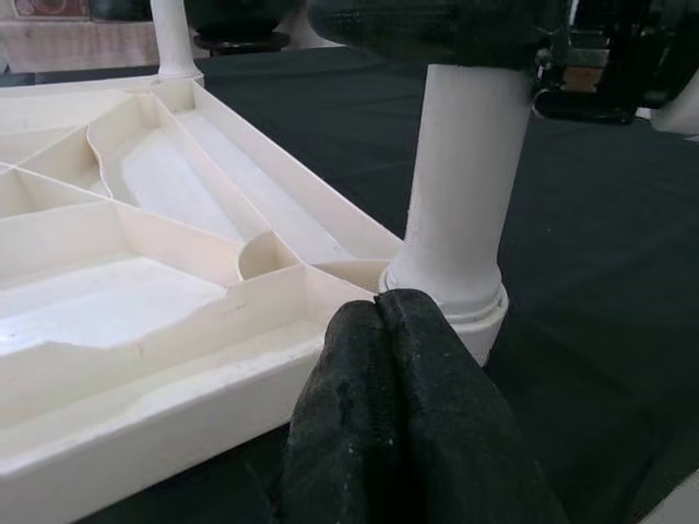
(1) the depth at point column 475, row 147?
Solution: 13.2 centimeters.
(2) Which is farther out, point column 677, row 243 or point column 407, row 353?
Solution: Point column 677, row 243 is more distant.
(3) How far back from the lens is point column 636, row 70?
Solution: Estimated at 10.7 centimeters.
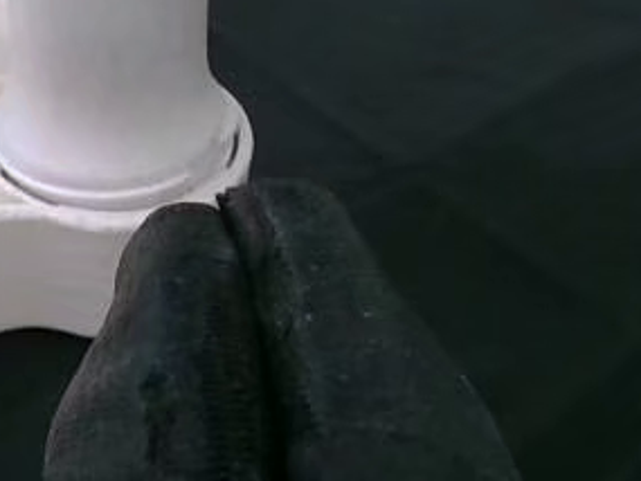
(4) the depth at point column 477, row 248?
Solution: 23.3 centimeters.
(5) Which is farther out, point column 289, row 129 or point column 131, row 354?
Solution: Point column 289, row 129 is more distant.
(6) How far back from the lens is point column 174, row 1?
Solution: Estimated at 15.2 centimeters.
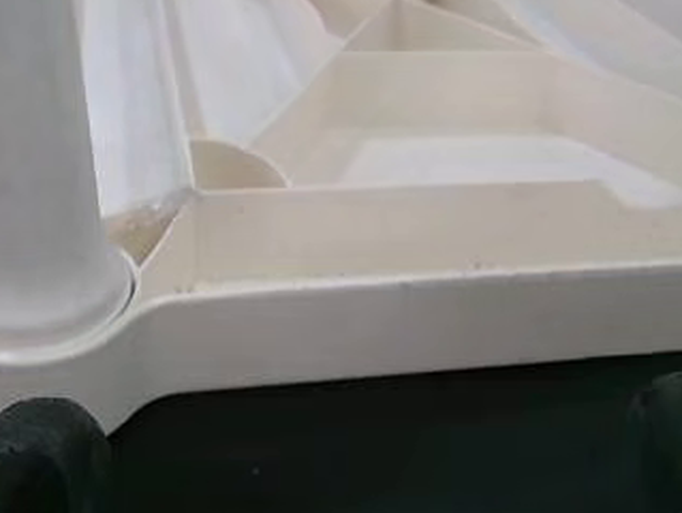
(7) the depth at point column 533, row 169?
Solution: 33.7 centimeters.
(8) Which is farther out, point column 544, row 163 or point column 204, row 172?
Solution: Point column 544, row 163 is more distant.
(9) How far back from the lens is point column 465, row 48?
Solution: Estimated at 39.8 centimeters.
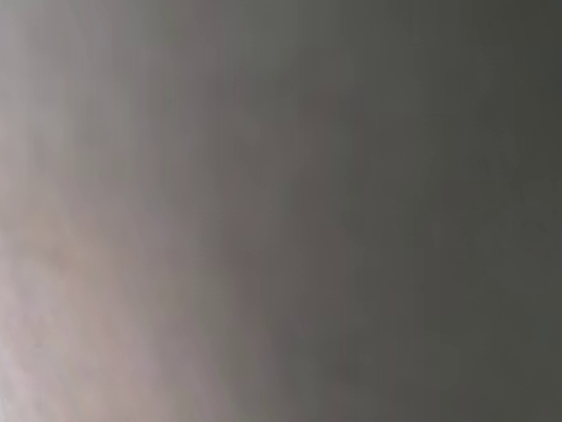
(10) the depth at point column 428, row 351?
Solution: 5.1 centimeters.
(11) How far back from the lens is point column 546, row 381?
Solution: Estimated at 5.2 centimeters.
